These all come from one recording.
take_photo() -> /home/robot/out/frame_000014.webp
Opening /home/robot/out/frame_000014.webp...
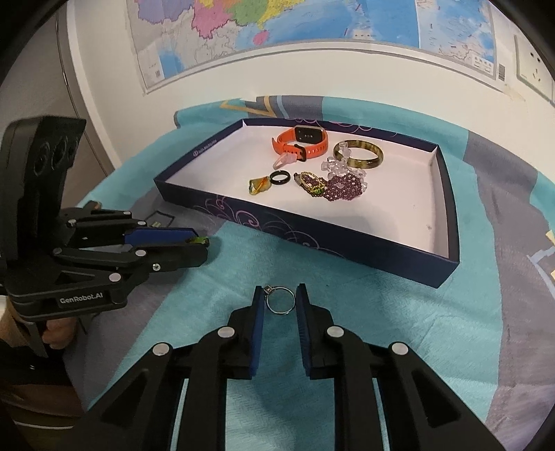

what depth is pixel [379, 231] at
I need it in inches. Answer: Approximately 6.2 inches.
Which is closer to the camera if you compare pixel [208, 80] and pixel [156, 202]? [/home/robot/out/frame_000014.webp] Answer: Pixel [156, 202].
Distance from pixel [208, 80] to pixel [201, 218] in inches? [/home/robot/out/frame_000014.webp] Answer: Approximately 16.4 inches.
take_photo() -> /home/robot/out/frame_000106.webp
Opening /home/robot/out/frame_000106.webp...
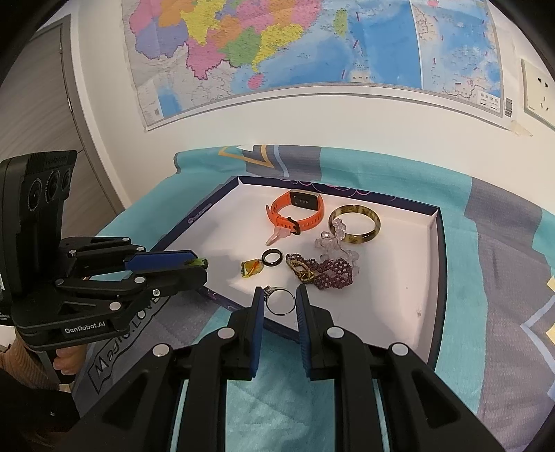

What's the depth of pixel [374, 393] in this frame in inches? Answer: Approximately 1.9 inches.
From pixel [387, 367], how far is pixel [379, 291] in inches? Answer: Approximately 4.8 inches.
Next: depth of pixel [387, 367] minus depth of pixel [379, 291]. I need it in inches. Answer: Approximately -4.4 inches.
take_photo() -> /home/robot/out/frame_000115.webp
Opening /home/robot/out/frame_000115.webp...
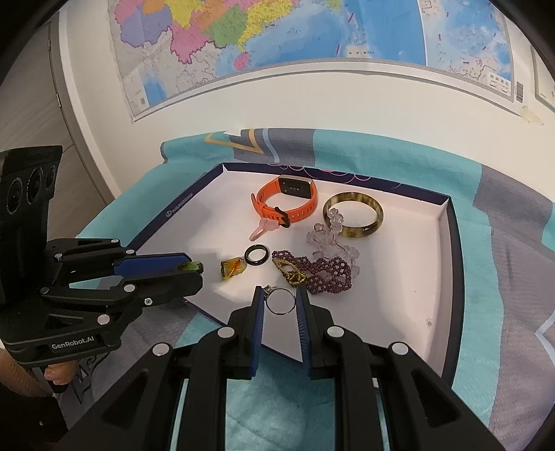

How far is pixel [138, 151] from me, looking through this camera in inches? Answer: Approximately 24.5 inches.
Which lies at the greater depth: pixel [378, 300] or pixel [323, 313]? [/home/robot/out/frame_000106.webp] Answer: Pixel [378, 300].
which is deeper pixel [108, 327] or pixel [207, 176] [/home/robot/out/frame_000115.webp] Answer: Pixel [207, 176].
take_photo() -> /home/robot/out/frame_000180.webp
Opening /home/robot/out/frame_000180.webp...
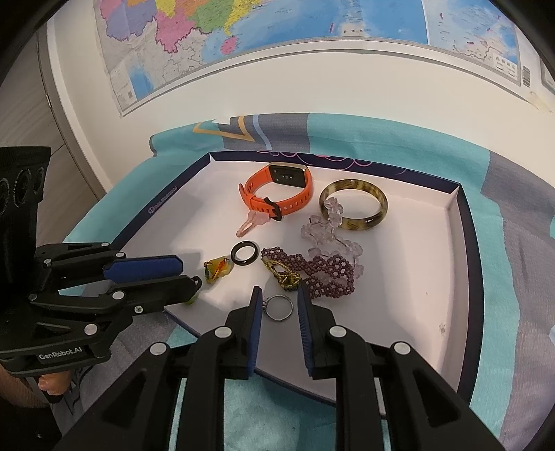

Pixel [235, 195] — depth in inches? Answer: Approximately 8.9 inches.
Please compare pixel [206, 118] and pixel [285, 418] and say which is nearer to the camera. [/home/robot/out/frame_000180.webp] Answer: Pixel [285, 418].
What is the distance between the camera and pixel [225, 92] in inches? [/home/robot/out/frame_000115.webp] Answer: Approximately 12.5 inches.
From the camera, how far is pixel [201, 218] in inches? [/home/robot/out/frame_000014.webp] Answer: Approximately 7.9 inches.
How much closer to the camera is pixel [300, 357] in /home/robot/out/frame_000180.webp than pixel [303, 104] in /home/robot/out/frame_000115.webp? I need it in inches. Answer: 6.6 inches.
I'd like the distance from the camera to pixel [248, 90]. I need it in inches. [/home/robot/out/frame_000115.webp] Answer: Approximately 11.7 inches.
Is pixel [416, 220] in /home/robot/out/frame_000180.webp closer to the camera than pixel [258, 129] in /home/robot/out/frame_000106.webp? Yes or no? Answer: Yes.
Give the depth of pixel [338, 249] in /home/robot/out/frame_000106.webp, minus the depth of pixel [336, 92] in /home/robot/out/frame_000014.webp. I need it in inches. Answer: -3.4 inches.
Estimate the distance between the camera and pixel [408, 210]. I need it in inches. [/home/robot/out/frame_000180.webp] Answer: Approximately 6.5 inches.
